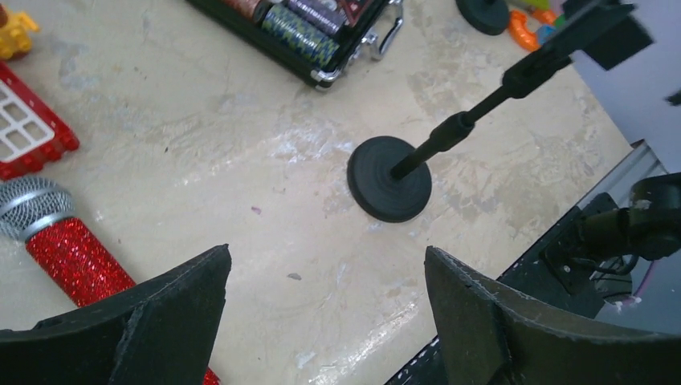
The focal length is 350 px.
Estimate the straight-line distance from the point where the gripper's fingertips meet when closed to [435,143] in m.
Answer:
0.212

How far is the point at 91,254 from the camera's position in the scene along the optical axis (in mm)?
268

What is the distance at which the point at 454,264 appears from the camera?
0.376 ft

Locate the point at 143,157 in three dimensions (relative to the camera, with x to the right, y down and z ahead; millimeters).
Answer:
(-199, -37, 336)

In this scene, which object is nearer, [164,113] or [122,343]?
[122,343]

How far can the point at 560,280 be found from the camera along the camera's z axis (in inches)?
18.22

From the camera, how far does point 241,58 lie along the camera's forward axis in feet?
1.344

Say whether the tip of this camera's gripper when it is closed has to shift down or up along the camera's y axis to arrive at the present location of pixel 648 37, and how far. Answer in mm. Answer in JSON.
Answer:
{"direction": "up", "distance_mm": 100}

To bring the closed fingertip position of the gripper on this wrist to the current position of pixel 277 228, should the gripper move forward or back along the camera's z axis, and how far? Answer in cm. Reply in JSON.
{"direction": "forward", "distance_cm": 21.3}

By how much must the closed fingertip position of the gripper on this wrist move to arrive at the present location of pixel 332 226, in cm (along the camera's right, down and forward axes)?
(-0.6, 1.0, 23.5)

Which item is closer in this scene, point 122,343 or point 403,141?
point 122,343

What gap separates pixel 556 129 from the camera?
0.580 metres

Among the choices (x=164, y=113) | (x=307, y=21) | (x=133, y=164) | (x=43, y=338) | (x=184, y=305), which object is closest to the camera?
(x=43, y=338)

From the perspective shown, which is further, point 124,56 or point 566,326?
point 124,56

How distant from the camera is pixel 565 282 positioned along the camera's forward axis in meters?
0.463

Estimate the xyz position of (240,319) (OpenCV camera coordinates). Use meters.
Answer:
(-0.099, 0.116, 0.322)

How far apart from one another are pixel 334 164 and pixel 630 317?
480 mm

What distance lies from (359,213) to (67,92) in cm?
31.8

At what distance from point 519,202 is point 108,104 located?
52.3 centimetres

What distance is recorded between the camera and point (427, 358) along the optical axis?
0.371 meters

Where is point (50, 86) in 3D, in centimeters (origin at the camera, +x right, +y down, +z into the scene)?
(-28.3, -10.5, 32.7)

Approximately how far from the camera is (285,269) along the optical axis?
13.81 inches

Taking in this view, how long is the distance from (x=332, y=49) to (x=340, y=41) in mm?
37

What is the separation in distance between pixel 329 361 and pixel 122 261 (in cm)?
21.3

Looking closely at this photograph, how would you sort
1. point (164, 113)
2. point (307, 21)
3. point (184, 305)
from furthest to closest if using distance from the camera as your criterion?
1. point (307, 21)
2. point (164, 113)
3. point (184, 305)

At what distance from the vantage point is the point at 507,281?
1.443 ft

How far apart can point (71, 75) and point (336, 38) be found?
28.8 cm
